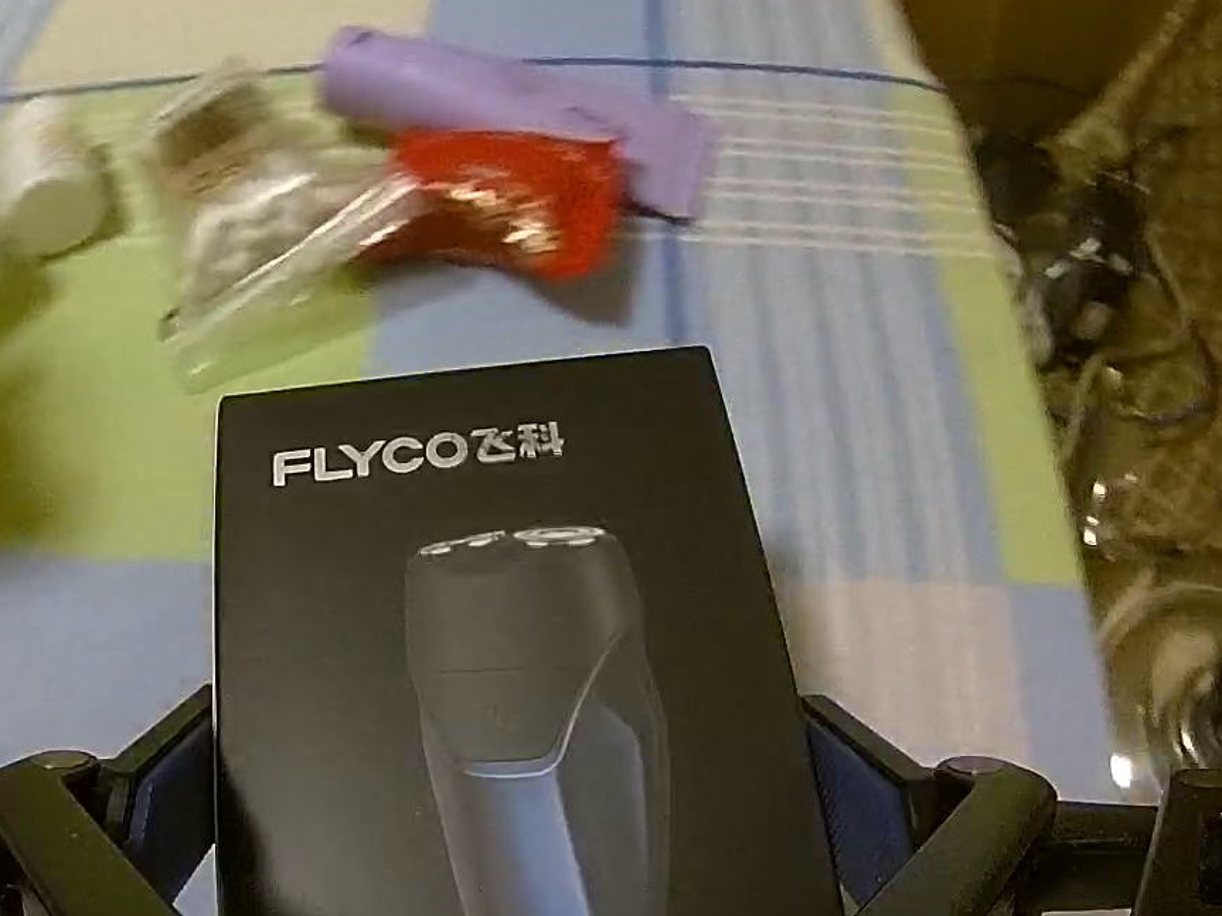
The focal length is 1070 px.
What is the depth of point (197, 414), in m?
0.250
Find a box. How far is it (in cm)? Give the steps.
Pixel: (514, 758)
Edges: (217, 725), (791, 677)
Size in pixels = √((791 - 217)² + (725 - 677)²) = 576 px
Physical size ≈ 6.7 cm
Distance = focal length × physical size / size in pixels = 1070 × 6.7 / 576 = 12.4 cm
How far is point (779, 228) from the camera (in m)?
0.275
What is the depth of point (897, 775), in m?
0.101
